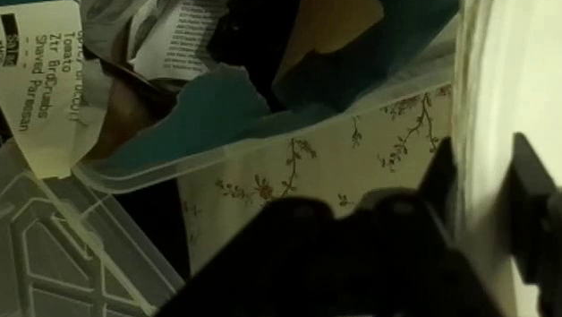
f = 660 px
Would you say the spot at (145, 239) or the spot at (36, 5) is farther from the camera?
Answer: spot at (145, 239)
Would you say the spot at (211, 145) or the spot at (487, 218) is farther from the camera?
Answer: spot at (211, 145)
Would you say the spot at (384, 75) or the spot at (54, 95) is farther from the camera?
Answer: spot at (384, 75)
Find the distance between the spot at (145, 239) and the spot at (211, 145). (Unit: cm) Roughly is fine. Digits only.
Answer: 17
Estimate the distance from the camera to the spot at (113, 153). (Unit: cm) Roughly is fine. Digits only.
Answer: 35
